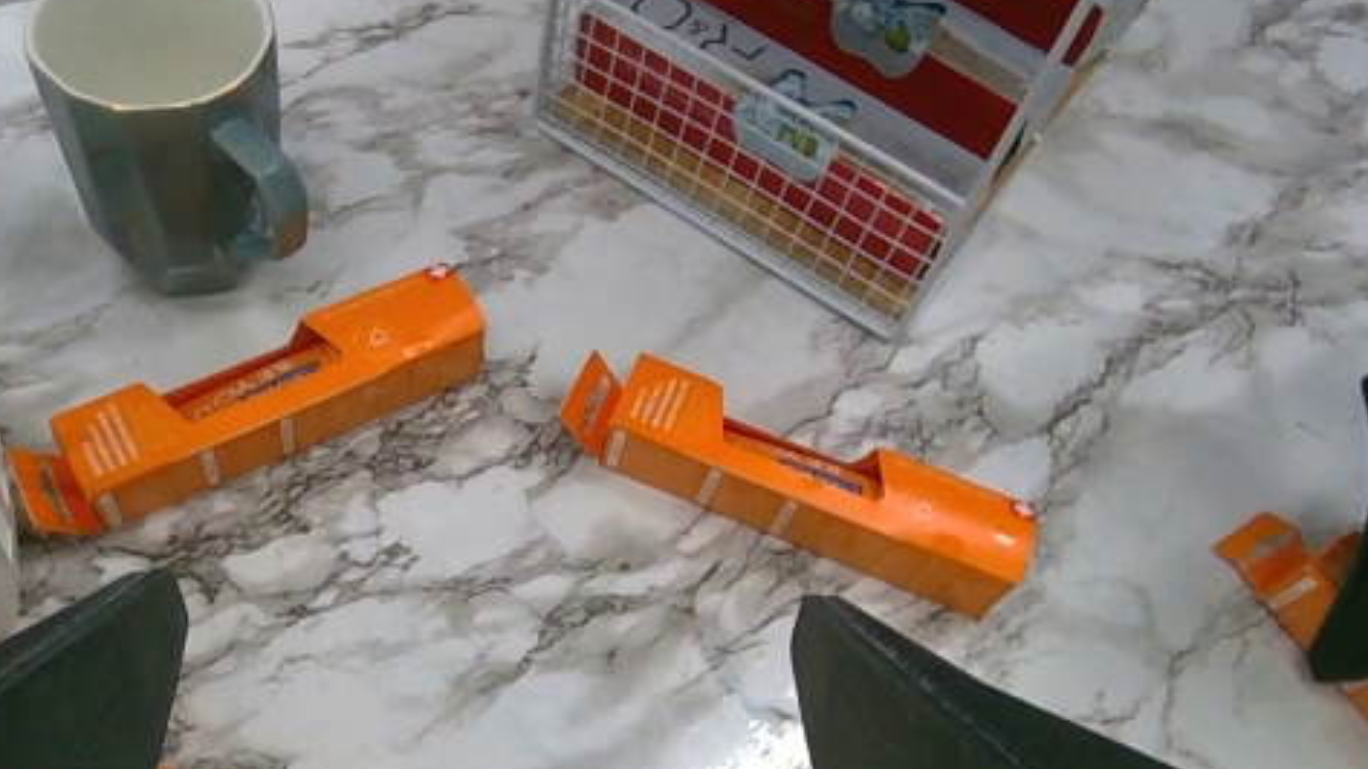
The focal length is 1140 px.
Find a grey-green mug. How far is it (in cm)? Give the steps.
Pixel: (151, 44)
Edge pixels: (66, 156), (275, 86)
Size in the image = √((275 − 66)² + (156 − 86)²) = 220 px
Physical size ≈ 7.7 cm
Depth = focal length × physical size / size in the image = 1140 × 7.7 / 220 = 39.9 cm
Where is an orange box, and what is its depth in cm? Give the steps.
Pixel: (950, 539)
Edge pixels: (574, 390), (1025, 570)
Size in the image = √((1025 − 574)² + (570 − 390)²) = 486 px
Physical size ≈ 17.6 cm
Depth = focal length × physical size / size in the image = 1140 × 17.6 / 486 = 41.3 cm
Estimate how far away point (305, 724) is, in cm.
38.3
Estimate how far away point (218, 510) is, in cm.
42.0
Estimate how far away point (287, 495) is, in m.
0.43
